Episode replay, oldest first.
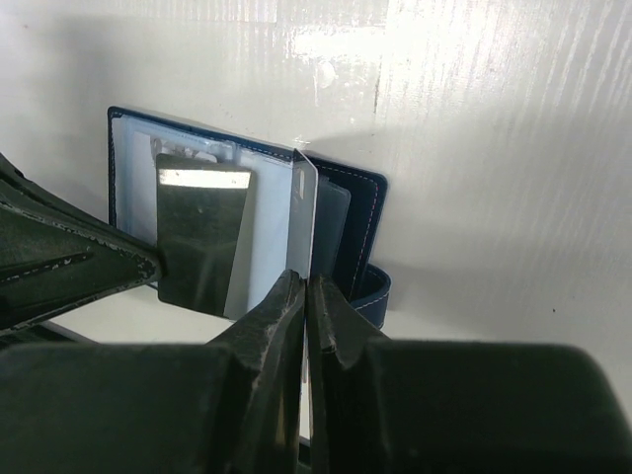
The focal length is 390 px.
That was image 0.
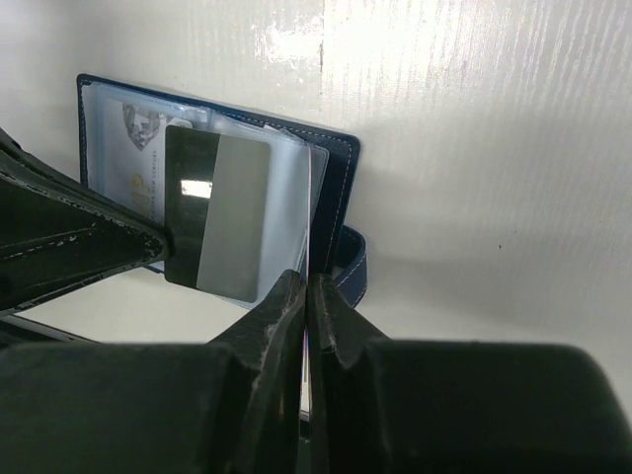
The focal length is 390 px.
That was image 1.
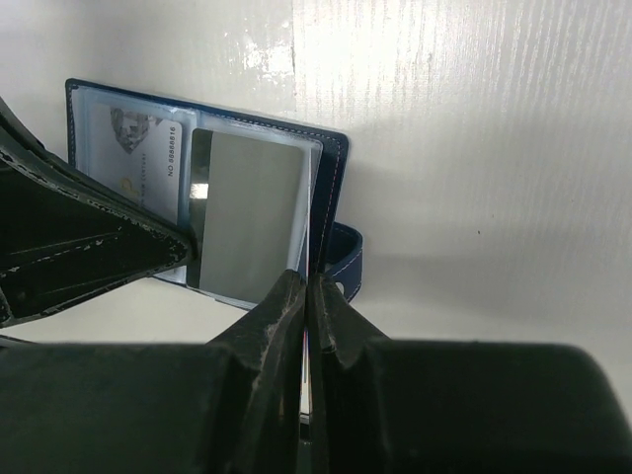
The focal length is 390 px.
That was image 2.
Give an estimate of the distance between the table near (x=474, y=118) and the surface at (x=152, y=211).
Approx. 16.6 centimeters
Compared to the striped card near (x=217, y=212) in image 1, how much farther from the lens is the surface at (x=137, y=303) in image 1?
Approx. 5.0 centimeters
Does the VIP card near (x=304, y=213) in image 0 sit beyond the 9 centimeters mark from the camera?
Yes
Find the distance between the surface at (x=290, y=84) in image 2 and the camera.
Approx. 17.7 centimeters
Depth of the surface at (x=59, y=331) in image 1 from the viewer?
Approx. 26.8 centimeters
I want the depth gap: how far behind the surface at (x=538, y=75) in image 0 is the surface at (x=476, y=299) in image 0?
Approx. 3.0 centimeters
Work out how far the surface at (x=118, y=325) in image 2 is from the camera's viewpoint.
Approx. 25.2 centimeters
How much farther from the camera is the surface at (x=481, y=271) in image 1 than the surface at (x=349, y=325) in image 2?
8.3 centimeters
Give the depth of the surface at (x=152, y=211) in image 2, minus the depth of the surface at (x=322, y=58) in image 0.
4.5 centimeters
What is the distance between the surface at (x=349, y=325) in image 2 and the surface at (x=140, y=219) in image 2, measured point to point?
Approx. 13.6 centimeters
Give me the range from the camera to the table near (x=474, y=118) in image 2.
Approx. 16.1 centimeters
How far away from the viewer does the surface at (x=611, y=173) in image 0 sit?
Approx. 13.8 centimeters
